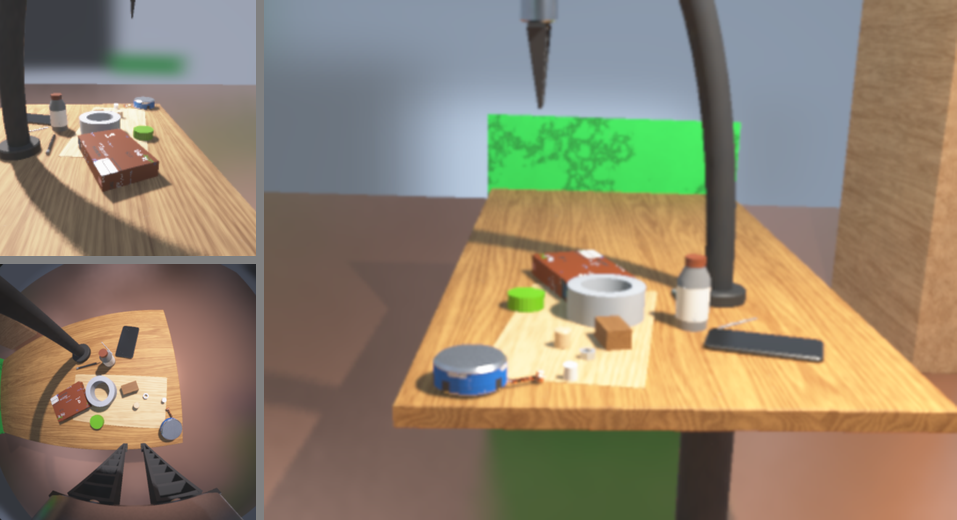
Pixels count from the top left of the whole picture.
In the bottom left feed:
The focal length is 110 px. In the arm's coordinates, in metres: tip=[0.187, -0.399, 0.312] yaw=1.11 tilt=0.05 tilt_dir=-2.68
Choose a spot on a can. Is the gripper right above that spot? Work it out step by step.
Can: pixel (171, 429)
Where the gripper would land: (137, 413)
Gap right in the image: about 0.128 m
Gap up in the image: about -0.059 m
Image right, in the arm's axes = (cos(yaw), sin(yaw)) = (cos(1.11), sin(1.11)) = (0.445, 0.896)
Image up, in the arm's axes = (-sin(yaw), cos(yaw)) = (-0.896, 0.445)
Move = gap right * image right + gap up * image up = 0.128 * (0.445, 0.896) + (-0.059) * (-0.896, 0.445) = (0.110, 0.088) m
New position = tip + move = (0.187, -0.399) + (0.110, 0.088) = (0.297, -0.311) m
Distance to move = sqrt(0.110^2 + 0.088^2) = 0.141 m
Lined up (within 0.02 m)? 0.141 >= 0.02, so no
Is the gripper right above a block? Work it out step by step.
Block: pixel (130, 387)
Where the gripper would land: (137, 413)
Gap right in the image: about -0.024 m
Gap up in the image: about 0.098 m
Image right, in the arm's axes = (cos(yaw), sin(yaw)) = (cos(1.11), sin(1.11)) = (0.445, 0.896)
Image up, in the arm's axes = (-sin(yaw), cos(yaw)) = (-0.896, 0.445)
Move = gap right * image right + gap up * image up = -0.024 * (0.445, 0.896) + 0.098 * (-0.896, 0.445) = (-0.098, 0.022) m
New position = tip + move = (0.187, -0.399) + (-0.098, 0.022) = (0.089, -0.377) m
Distance to move = sqrt((-0.098)^2 + 0.022^2) = 0.100 m
Lined up (within 0.02 m)? 0.100 >= 0.02, so no
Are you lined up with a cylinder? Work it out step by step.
Cylinder: pixel (136, 405)
Where the gripper would land: (137, 413)
Gap right in the image: about -0.002 m
Gap up in the image: about 0.033 m
Image right, in the arm's axes = (cos(yaw), sin(yaw)) = (cos(1.11), sin(1.11)) = (0.445, 0.896)
Image up, in the arm's axes = (-sin(yaw), cos(yaw)) = (-0.896, 0.445)
Move = gap right * image right + gap up * image up = -0.002 * (0.445, 0.896) + 0.033 * (-0.896, 0.445) = (-0.030, 0.013) m
New position = tip + move = (0.187, -0.399) + (-0.030, 0.013) = (0.157, -0.386) m
Distance to move = sqrt((-0.030)^2 + 0.013^2) = 0.033 m
Lined up (within 0.02 m)? 0.033 >= 0.02, so no
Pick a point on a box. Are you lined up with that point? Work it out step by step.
Box: pixel (70, 402)
Where the gripper would land: (137, 413)
Gap right in the image: about -0.270 m
Gap up in the image: about 0.045 m
Image right, in the arm's axes = (cos(yaw), sin(yaw)) = (cos(1.11), sin(1.11)) = (0.445, 0.896)
Image up, in the arm's axes = (-sin(yaw), cos(yaw)) = (-0.896, 0.445)
Move = gap right * image right + gap up * image up = -0.270 * (0.445, 0.896) + 0.045 * (-0.896, 0.445) = (-0.160, -0.222) m
New position = tip + move = (0.187, -0.399) + (-0.160, -0.222) = (0.027, -0.621) m
Distance to move = sqrt((-0.160)^2 + (-0.222)^2) = 0.274 m
Lined up (within 0.02 m)? 0.274 >= 0.02, so no
